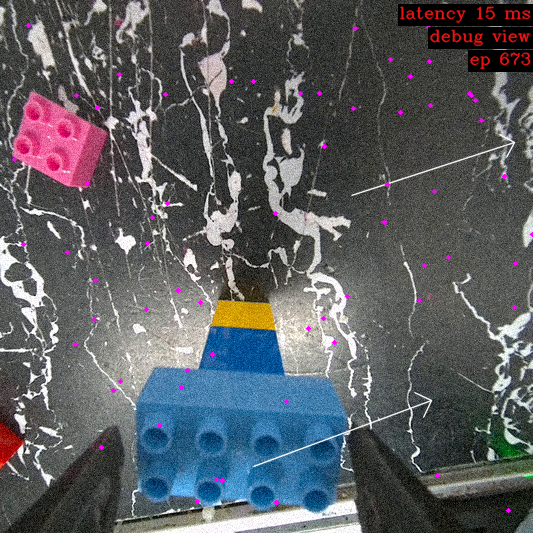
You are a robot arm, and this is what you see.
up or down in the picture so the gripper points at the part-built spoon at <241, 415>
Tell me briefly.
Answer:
Move the hand up.
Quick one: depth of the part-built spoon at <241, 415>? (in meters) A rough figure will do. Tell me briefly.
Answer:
0.08 meters from the camera.
